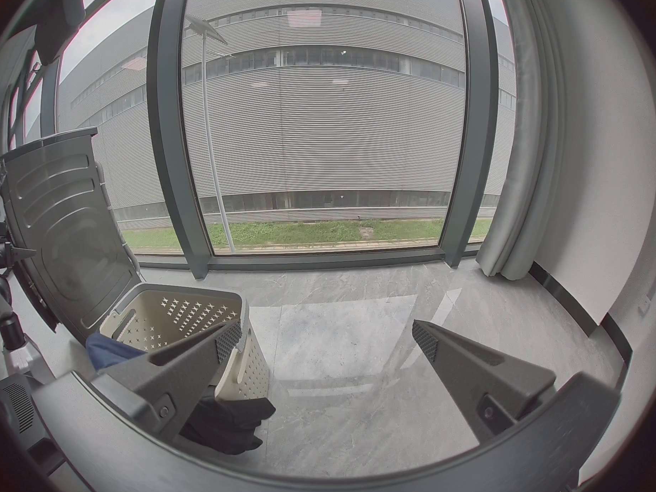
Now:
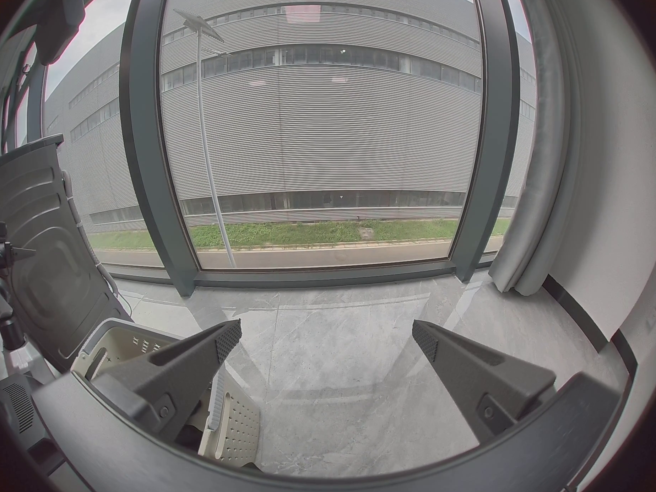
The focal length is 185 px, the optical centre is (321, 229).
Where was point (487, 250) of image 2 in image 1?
[472, 239]
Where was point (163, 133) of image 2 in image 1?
[185, 132]
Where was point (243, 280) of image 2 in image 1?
[252, 263]
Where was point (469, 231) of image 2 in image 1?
[455, 221]
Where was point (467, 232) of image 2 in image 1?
[454, 221]
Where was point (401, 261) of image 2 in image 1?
[394, 248]
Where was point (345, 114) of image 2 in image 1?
[343, 119]
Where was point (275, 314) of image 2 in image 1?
[281, 291]
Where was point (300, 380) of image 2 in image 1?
[304, 344]
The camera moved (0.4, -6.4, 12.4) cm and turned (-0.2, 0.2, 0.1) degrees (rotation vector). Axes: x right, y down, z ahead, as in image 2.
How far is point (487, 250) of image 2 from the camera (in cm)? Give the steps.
Same point in image 1: (472, 239)
Lens distortion: too large to triangulate
Depth by eye ≈ 98.1 cm
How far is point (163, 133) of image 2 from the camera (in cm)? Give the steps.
Same point in image 1: (185, 132)
Lens distortion: too large to triangulate
Depth by eye ≈ 57.6 cm
